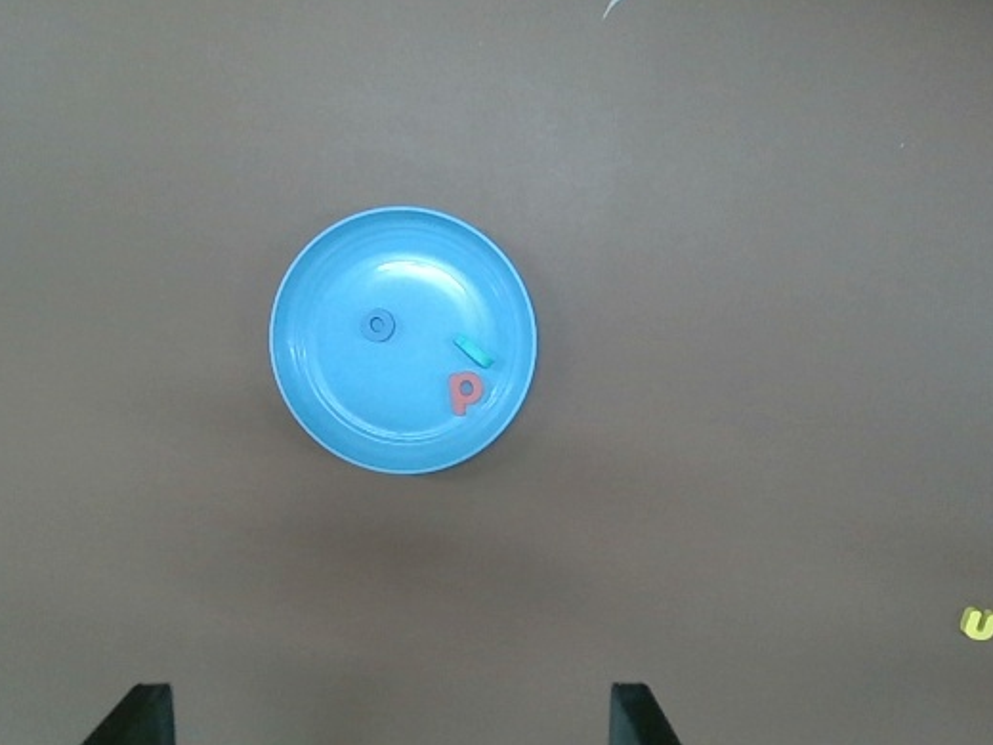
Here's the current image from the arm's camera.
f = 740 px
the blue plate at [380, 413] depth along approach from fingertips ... 41.6 cm
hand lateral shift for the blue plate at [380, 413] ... left by 3.7 cm
